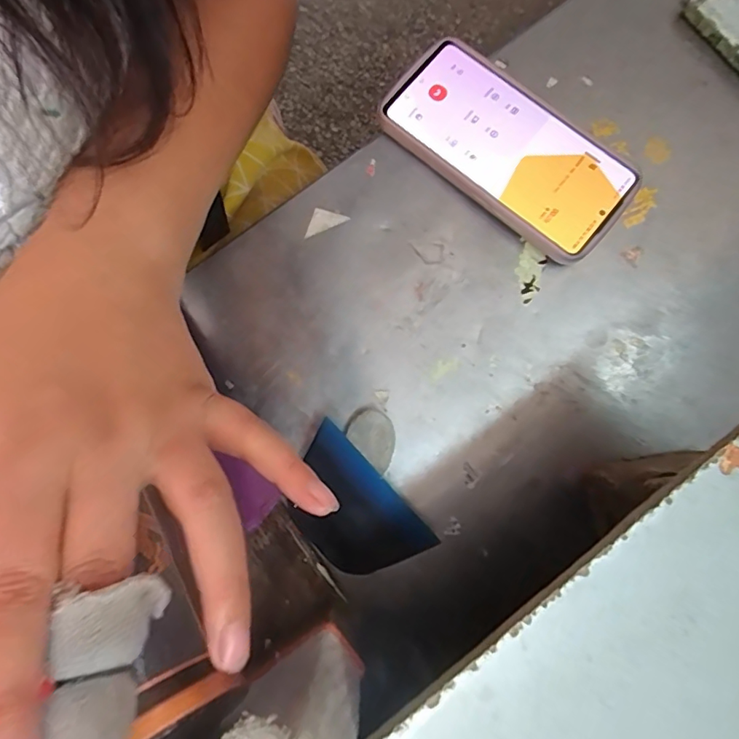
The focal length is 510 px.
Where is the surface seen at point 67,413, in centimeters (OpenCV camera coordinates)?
(-10.1, 1.4, 17.3)

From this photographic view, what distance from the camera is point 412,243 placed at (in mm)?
320

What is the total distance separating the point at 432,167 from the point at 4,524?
0.284 m

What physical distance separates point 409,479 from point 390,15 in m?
0.983

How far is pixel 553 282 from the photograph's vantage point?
0.321 meters

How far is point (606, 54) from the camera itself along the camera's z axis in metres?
0.375

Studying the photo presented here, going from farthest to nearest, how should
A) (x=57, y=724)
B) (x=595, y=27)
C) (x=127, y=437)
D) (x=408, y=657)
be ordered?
(x=595, y=27), (x=408, y=657), (x=127, y=437), (x=57, y=724)

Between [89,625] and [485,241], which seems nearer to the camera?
[89,625]

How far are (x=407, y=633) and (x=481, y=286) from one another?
0.207 m

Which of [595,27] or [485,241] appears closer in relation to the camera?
[485,241]

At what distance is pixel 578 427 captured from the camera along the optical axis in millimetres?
312

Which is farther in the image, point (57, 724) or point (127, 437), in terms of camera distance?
point (127, 437)

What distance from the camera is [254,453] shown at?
20.0 centimetres

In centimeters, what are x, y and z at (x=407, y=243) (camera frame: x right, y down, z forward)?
(2.4, -8.2, 32.0)

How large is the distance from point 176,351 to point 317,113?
879 mm

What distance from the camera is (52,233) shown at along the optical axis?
0.197m

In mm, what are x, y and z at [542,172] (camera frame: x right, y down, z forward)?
(109, -124, 308)

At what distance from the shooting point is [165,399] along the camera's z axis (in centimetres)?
19.7

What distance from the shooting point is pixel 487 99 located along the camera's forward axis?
12.32 inches

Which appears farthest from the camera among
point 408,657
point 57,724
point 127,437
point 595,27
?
point 595,27

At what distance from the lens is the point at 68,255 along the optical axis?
196mm

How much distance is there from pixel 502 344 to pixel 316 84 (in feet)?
2.800

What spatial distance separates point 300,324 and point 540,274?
0.512ft
